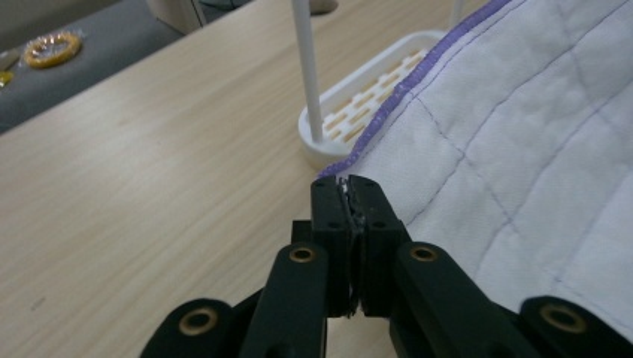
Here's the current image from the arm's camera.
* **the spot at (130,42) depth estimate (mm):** 1673
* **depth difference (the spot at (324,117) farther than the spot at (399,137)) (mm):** 114
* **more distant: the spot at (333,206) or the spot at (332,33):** spot at (332,33)
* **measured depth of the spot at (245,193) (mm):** 230
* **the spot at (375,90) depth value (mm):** 263
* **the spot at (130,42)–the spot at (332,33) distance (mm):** 1745
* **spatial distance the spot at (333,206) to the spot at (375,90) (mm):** 196
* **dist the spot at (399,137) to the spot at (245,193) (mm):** 130
